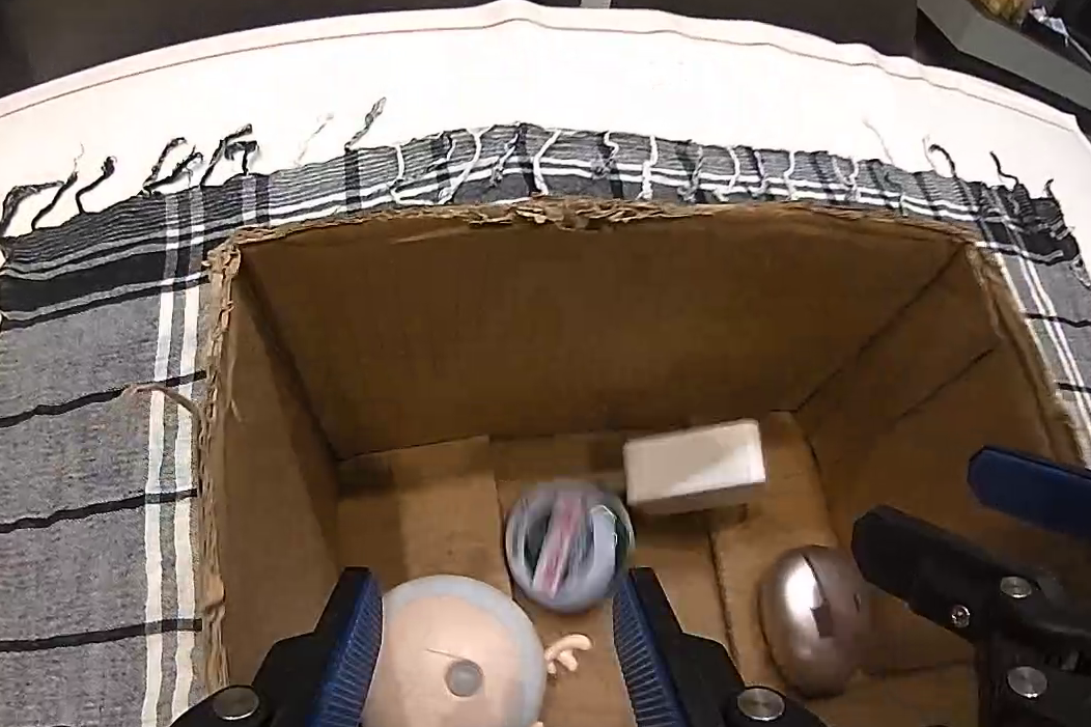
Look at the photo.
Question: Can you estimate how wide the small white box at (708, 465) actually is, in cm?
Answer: 3.0 centimetres

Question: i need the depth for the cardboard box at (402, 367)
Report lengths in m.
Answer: 0.200 metres

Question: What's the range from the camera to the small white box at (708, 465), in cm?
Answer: 22.6 centimetres

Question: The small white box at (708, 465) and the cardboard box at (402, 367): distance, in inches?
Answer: 4.5 inches

